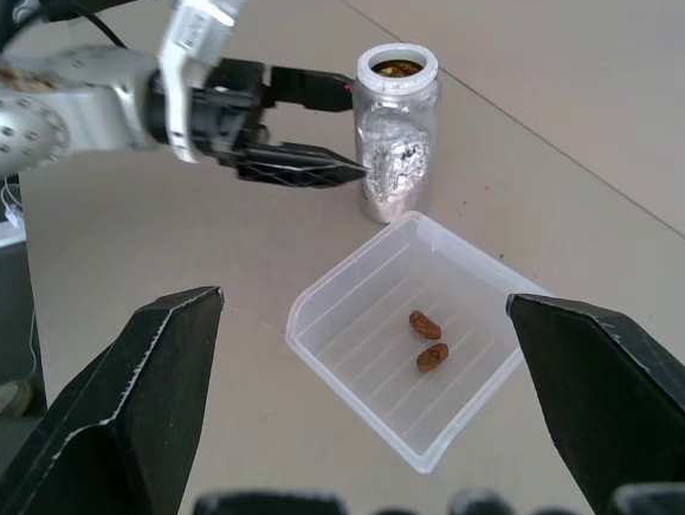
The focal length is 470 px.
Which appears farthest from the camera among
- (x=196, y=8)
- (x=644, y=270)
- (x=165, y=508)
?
(x=644, y=270)

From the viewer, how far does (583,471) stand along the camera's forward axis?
0.079 m

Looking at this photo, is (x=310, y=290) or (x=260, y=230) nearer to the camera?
(x=310, y=290)

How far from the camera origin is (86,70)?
253mm

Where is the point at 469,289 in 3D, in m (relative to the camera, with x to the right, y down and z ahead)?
(0.079, 0.020, 0.296)

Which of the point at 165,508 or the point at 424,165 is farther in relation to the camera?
the point at 424,165

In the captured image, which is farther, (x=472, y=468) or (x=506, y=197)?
(x=506, y=197)

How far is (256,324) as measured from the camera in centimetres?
29.0

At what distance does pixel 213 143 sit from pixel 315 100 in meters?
0.084

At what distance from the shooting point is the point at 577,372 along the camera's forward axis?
0.079m

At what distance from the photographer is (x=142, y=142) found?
0.272 meters

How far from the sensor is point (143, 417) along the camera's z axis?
0.207 ft

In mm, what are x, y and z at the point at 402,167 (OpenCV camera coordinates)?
(38, -57, 297)

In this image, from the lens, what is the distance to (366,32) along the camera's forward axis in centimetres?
51.2

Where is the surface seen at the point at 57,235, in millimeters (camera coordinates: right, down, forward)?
(-213, -17, 343)

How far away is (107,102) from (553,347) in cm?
25.3

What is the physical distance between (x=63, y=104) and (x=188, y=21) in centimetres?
8.4

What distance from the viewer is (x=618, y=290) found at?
290mm

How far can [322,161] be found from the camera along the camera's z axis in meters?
0.264

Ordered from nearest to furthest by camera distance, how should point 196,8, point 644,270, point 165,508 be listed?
point 165,508
point 196,8
point 644,270

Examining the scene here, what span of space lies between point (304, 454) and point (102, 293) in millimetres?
176

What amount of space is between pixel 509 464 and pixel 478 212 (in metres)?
0.174

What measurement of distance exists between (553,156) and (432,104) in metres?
0.146
